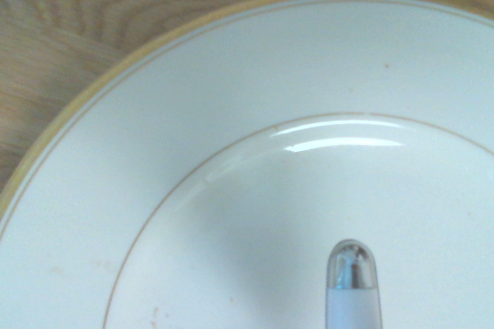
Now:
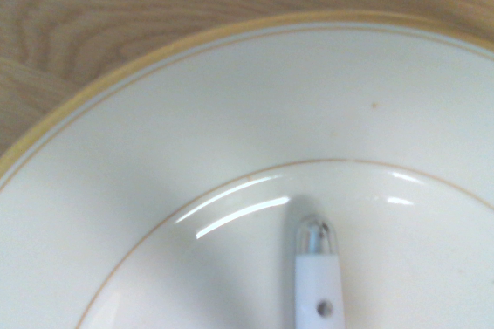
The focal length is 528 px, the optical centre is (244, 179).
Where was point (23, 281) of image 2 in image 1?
[80, 214]
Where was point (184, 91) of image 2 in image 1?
[220, 51]
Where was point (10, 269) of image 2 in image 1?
[70, 203]
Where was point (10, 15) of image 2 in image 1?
out of view
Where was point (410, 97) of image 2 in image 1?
[420, 56]
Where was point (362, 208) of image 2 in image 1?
[378, 156]
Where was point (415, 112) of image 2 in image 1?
[425, 69]
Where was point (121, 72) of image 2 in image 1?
[166, 35]
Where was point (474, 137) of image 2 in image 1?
[478, 91]
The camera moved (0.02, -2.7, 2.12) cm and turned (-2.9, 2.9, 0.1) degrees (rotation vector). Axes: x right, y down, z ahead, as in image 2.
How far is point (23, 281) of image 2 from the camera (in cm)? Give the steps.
Same point in image 1: (80, 214)
Lens distortion: small
Corrected for the turn = (80, 214) rotated by (2.9, -2.9, -0.1) degrees = (51, 188)
Parallax in y = 188 - 281 = -93 px
Pixels from centre = 188 - 179 = 9 px
Depth = (focal length * move down - pixels from centre * move ahead) / parallax = (528 * (-2.7) - 9 * 2.12) / (-93) = (-1425.6 - 19.08) / (-93) = -1444.68 / (-93) = 15.5 cm
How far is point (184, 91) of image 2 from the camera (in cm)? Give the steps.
Same point in image 1: (220, 51)
Lens distortion: small
Corrected for the turn = (220, 51) rotated by (2.9, -2.9, -0.1) degrees = (192, 22)
Parallax in y = 22 - 91 = -69 px
Pixels from centre = 22 - 179 = -157 px
Depth = (focal length * move down - pixels from centre * move ahead) / parallax = (528 * (-2.7) - (-157) * 2.12) / (-69) = (-1425.6 - (-332.84)) / (-69) = -1092.76 / (-69) = 15.8 cm
